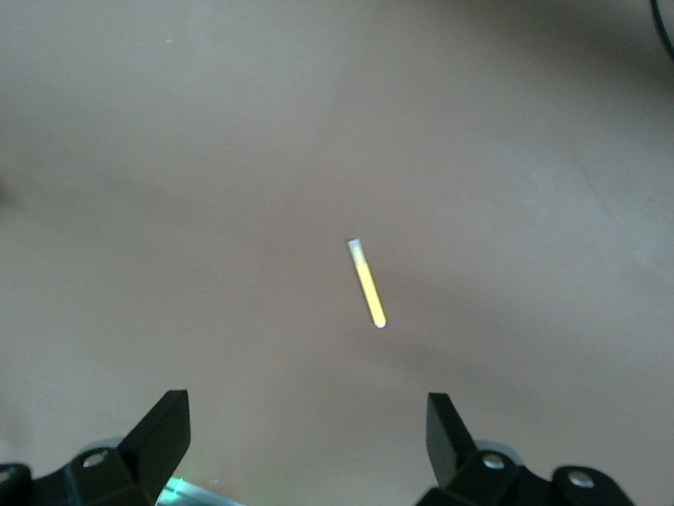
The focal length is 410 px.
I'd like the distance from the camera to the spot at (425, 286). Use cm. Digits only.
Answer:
57.6
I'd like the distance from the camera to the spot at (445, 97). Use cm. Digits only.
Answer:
51.3
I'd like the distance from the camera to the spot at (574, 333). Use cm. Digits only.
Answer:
58.8
